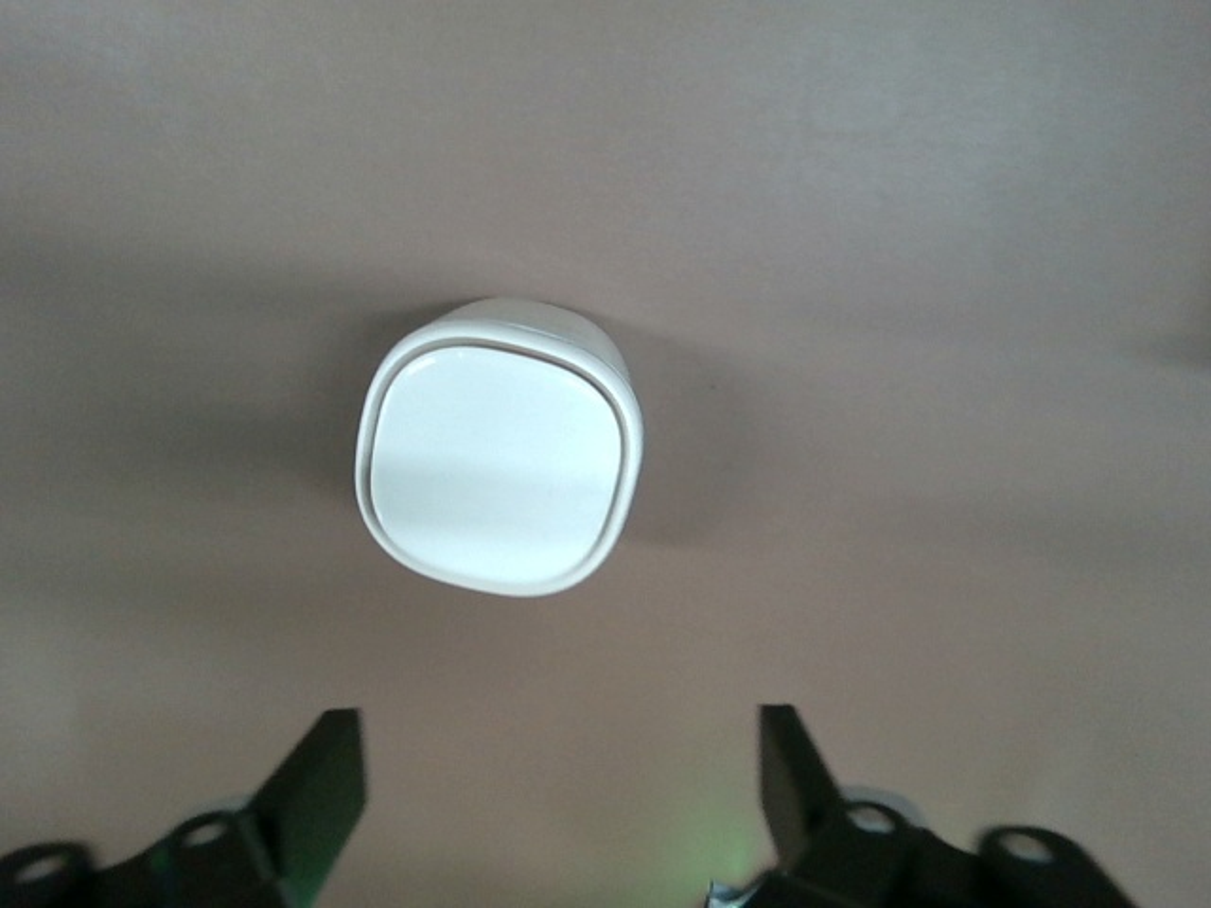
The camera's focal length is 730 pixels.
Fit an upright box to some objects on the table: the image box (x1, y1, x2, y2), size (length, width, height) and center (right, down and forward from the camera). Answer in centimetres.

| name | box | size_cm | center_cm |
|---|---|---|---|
| white plastic container | [356, 299, 643, 596] | [12.5, 12.4, 14.0] | [-4.8, -1.7, 39.7] |

